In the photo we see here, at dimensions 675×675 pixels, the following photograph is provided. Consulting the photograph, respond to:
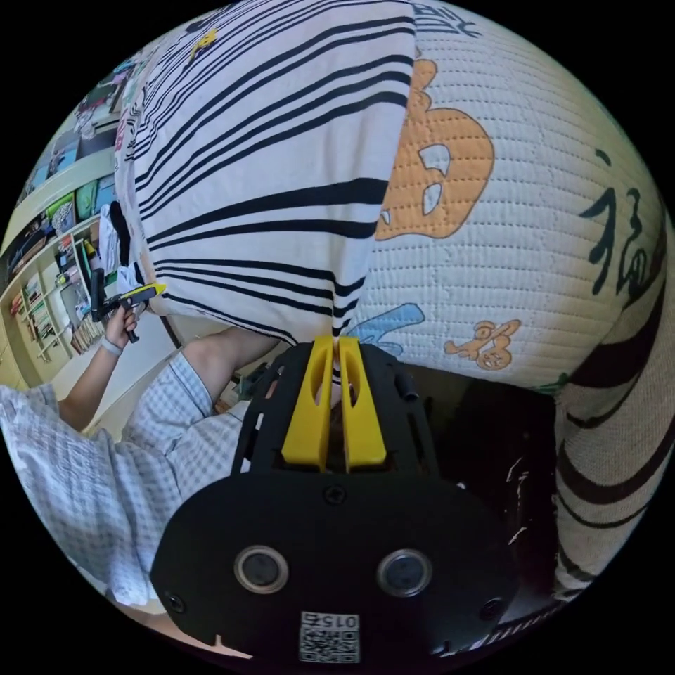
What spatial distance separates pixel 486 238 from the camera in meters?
0.09

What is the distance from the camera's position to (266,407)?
7.5 cm

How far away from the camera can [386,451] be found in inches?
2.38

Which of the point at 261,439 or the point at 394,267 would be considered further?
the point at 394,267

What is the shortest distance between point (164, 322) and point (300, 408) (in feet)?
11.01

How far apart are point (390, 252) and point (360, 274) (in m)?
0.03

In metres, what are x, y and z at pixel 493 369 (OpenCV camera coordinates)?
(0.132, 0.022, 0.138)

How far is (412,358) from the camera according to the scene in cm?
17.1

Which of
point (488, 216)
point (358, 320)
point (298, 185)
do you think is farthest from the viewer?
point (358, 320)

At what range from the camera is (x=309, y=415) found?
0.239 ft

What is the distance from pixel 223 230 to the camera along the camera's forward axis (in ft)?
0.55

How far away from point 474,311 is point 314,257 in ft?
0.40

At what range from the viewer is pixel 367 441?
6.3 centimetres

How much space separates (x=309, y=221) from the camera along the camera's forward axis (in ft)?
0.41

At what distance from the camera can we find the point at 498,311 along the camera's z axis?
0.10 meters

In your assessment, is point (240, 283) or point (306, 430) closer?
point (306, 430)

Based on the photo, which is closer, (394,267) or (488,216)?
(488,216)

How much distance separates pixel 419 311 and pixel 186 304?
0.42 metres

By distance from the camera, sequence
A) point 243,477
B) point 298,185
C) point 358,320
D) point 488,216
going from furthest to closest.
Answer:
point 358,320 → point 298,185 → point 488,216 → point 243,477

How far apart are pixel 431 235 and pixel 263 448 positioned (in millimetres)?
137

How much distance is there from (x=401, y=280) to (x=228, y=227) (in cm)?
17.3

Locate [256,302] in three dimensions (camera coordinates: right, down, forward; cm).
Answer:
(-9.1, -4.6, 20.9)

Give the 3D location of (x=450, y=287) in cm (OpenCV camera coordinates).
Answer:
(7.2, -3.7, 11.4)
